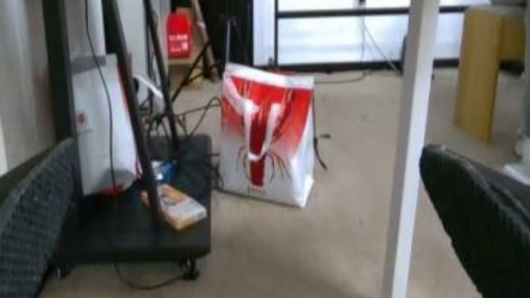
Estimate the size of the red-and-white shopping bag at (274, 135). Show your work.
Actual size ≈ 28.5 cm
Edges: (221, 134), (312, 137)
Size in the image = √((312 − 221)² + (137 − 134)²) = 91 px
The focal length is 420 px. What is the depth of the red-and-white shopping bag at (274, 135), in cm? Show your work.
Depth = focal length × actual size / size in the image = 420 × 28.5 / 91 = 131.5 cm
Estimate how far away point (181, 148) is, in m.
1.49
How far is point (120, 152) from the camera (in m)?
1.12
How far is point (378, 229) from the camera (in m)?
1.18
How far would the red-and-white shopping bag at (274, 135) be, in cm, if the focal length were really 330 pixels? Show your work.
Depth = focal length × actual size / size in the image = 330 × 28.5 / 91 = 103.4 cm
